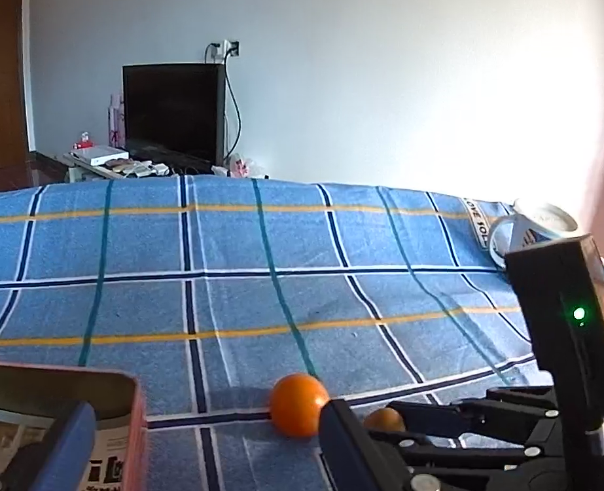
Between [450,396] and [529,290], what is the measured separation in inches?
6.81

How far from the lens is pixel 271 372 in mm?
257

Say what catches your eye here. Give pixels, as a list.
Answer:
- tin (121, 484)

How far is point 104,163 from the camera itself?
1.887m

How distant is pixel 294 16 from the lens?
138.1 cm

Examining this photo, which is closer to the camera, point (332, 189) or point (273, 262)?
point (273, 262)

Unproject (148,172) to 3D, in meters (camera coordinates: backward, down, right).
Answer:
(-1.731, -0.351, -0.688)

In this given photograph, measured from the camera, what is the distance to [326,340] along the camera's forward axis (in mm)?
298

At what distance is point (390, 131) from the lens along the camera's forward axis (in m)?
1.316

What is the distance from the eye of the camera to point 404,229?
461mm

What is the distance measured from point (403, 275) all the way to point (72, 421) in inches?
14.57

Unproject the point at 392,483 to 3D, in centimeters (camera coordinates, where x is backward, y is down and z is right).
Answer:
(-7.3, 4.9, 2.2)

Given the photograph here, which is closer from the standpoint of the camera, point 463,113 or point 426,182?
point 463,113

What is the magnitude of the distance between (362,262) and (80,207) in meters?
0.292

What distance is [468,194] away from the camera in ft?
3.976

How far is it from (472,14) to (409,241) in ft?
3.278

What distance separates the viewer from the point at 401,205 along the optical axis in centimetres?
48.1

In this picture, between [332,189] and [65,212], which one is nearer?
[65,212]
